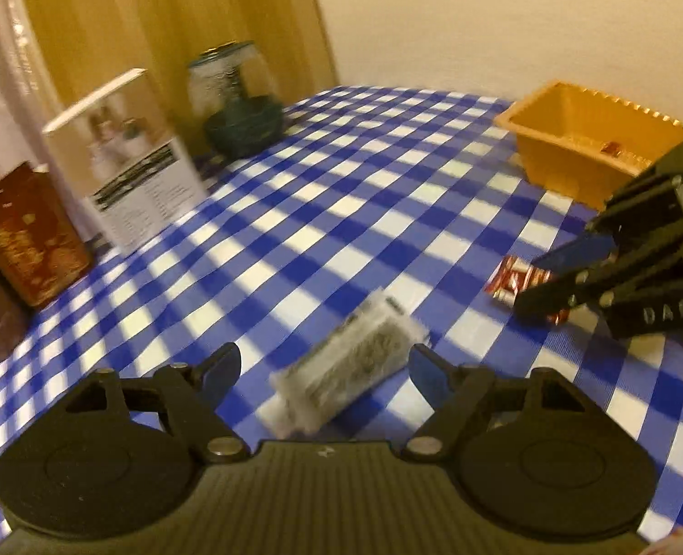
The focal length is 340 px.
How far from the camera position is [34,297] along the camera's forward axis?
294mm

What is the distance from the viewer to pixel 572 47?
302 millimetres

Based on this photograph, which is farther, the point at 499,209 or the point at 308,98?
the point at 308,98

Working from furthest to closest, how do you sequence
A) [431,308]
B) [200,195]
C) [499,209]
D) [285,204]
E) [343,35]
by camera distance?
1. [343,35]
2. [200,195]
3. [285,204]
4. [499,209]
5. [431,308]

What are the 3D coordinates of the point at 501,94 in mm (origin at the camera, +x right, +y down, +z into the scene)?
(255, -283, 437)

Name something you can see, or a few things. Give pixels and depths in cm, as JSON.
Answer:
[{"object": "basket", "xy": [562, 151], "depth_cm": 21.9}]

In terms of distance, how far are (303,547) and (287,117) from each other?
0.600 metres

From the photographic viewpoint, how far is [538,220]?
24.7cm

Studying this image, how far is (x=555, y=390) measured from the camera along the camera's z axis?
0.261ft

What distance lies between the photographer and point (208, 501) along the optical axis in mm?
44

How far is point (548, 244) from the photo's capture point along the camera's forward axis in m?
0.227

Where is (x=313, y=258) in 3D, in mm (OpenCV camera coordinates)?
(-23, -15, 273)

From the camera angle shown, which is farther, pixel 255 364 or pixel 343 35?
pixel 343 35

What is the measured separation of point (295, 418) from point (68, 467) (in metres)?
0.138

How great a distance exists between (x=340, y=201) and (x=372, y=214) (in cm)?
4.2

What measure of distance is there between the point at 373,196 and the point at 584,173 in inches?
7.78

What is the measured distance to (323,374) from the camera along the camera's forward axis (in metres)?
0.179

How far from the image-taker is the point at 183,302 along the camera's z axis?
27.1 cm
